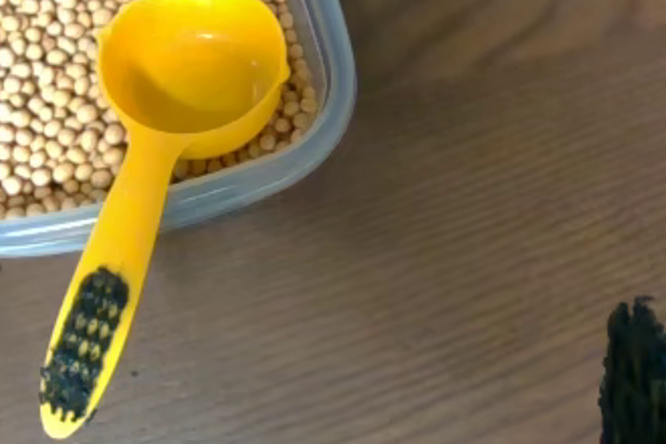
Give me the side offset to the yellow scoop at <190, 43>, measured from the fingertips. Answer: For the yellow scoop at <190, 43>: 2.5 cm left.
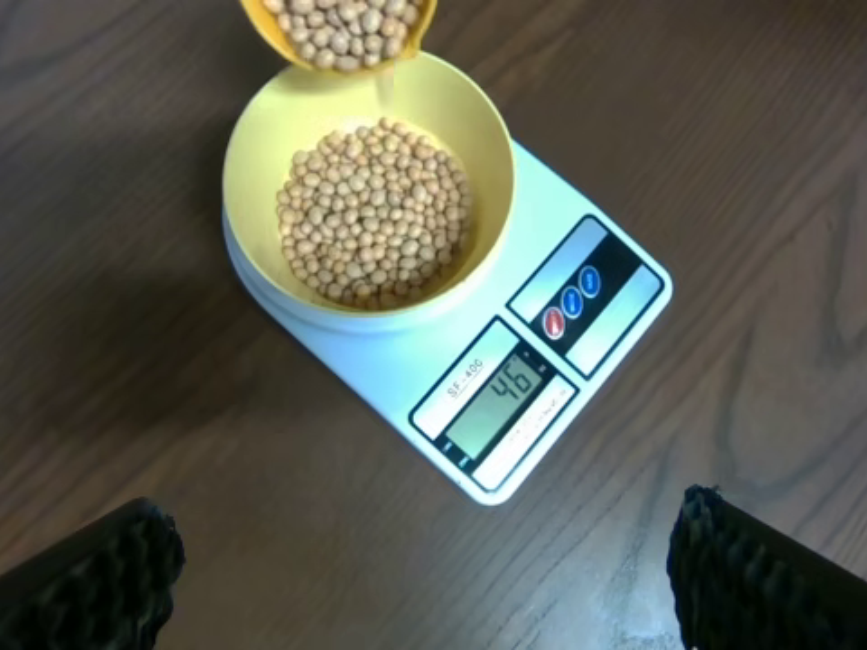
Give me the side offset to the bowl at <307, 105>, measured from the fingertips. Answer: For the bowl at <307, 105>: 5.4 cm left.
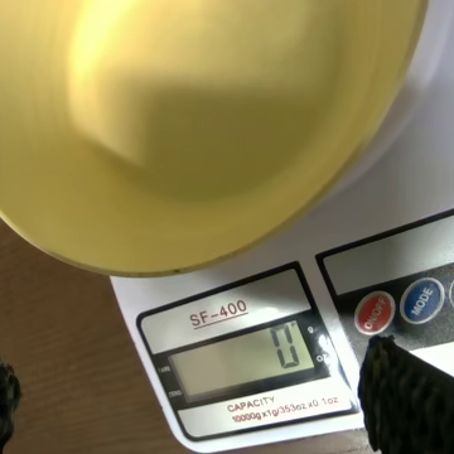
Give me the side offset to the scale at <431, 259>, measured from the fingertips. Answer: For the scale at <431, 259>: 7.6 cm right.
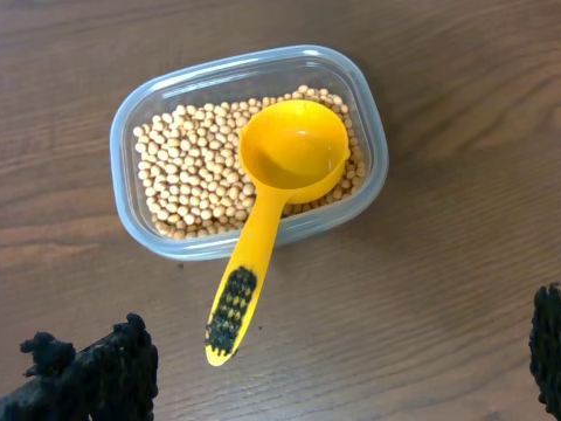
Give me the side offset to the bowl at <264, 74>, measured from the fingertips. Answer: For the bowl at <264, 74>: 4.3 cm left.
